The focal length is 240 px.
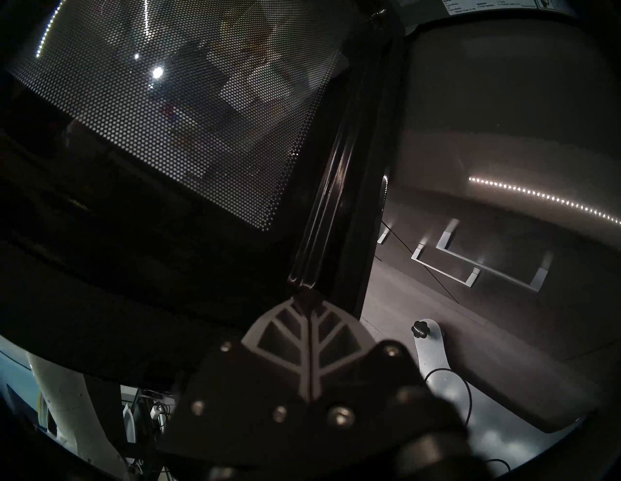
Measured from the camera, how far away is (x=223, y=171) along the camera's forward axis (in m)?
0.152

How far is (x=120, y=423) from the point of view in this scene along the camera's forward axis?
670 mm

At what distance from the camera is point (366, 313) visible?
1.092 metres

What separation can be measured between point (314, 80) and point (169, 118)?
0.139 metres

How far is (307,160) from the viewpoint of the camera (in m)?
0.190

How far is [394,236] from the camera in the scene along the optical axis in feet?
1.371

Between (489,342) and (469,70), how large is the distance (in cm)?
86.7

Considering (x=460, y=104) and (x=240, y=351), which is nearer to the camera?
(x=240, y=351)

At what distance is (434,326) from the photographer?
0.776 m

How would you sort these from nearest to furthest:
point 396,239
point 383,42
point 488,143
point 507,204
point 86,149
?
point 86,149
point 507,204
point 488,143
point 383,42
point 396,239

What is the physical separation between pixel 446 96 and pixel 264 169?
0.177 metres

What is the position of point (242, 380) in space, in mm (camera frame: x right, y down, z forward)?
(-18, 40, 61)

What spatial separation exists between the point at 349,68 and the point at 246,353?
0.872ft

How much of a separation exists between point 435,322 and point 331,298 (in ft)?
2.991

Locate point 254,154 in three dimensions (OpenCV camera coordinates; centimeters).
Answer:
(-3.7, -5.7, 16.5)

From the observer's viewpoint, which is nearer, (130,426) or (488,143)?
(488,143)

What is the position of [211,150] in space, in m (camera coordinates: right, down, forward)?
(-0.061, -0.054, 0.147)

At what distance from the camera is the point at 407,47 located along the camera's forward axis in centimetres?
26.8

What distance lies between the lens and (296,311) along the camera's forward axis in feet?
0.331

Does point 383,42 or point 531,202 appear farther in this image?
point 383,42

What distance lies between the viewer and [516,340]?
0.640 metres

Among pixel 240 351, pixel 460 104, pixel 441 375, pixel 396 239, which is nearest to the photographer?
pixel 240 351

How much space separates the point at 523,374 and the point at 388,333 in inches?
20.40
